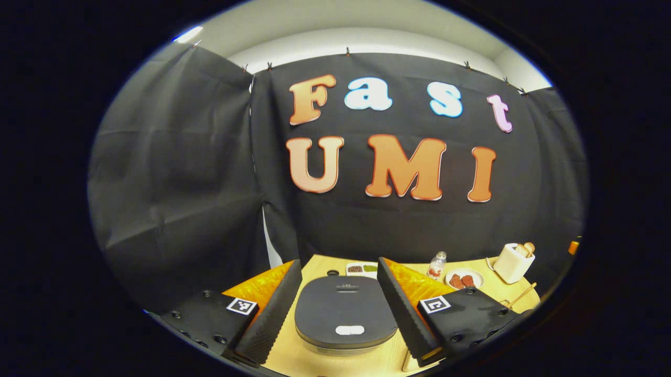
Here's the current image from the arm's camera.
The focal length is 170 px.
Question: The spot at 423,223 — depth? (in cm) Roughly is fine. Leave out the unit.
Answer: 72

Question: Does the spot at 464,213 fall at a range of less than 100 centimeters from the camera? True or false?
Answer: true

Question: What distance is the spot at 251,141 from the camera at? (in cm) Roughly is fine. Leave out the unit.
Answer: 91

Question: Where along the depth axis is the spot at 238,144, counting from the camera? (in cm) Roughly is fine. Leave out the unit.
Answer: 80

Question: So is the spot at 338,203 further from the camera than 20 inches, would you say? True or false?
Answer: true

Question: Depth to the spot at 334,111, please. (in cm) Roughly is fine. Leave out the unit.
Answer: 76

